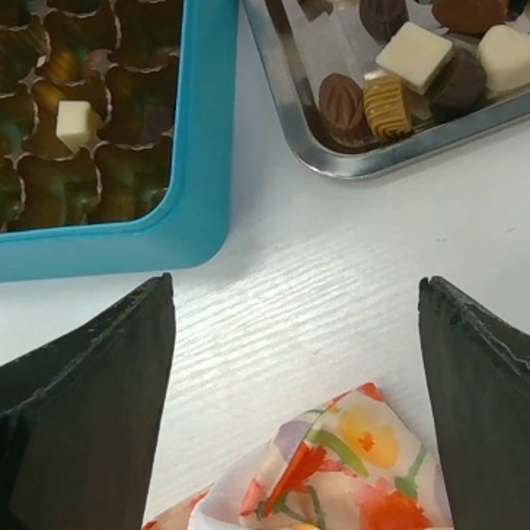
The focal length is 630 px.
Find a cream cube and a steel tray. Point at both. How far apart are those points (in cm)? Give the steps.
Cream cube: at (73, 124), depth ≈ 32.0 cm
Steel tray: at (444, 150), depth ≈ 29.4 cm
Offset across the image ≈ 18.4 cm
Depth offset = 32.0 - 29.4 = 2.6 cm
Distance = √(offset across the image² + depth offset²) = √(18.4² + 2.6²) = 18.6 cm
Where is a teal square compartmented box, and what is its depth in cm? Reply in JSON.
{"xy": [124, 248], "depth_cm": 28.3}
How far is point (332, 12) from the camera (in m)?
0.344
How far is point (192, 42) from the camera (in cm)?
29.5
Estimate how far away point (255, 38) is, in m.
0.341
